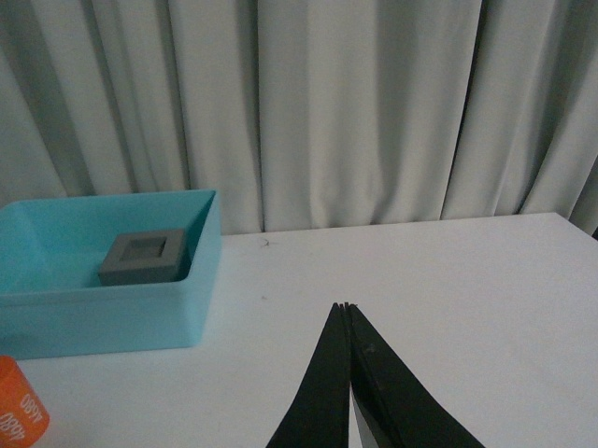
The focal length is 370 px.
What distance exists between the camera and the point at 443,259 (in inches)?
22.69

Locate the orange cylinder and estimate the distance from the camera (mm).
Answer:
(20, 405), 324 mm

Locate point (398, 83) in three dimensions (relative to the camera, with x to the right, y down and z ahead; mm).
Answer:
(146, -214, 545)

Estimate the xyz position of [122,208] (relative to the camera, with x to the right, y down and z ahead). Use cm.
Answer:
(-27.9, -3.2, 58.5)

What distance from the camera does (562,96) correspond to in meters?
0.57

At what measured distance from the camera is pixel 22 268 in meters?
0.57

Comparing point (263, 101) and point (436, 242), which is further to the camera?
point (436, 242)

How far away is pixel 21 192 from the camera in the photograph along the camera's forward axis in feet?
1.91

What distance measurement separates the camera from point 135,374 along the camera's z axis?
16.14 inches

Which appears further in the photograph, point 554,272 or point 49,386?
point 554,272

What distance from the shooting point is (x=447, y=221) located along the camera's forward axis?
67.7 centimetres

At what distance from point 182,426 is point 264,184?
14.55 inches

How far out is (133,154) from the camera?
565mm

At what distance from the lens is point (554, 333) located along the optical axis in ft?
1.46

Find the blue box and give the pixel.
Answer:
(104, 308)

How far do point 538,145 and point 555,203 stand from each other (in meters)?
0.13

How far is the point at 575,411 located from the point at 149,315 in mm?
442

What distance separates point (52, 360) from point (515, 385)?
1.688 feet

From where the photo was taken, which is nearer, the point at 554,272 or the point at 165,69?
the point at 165,69
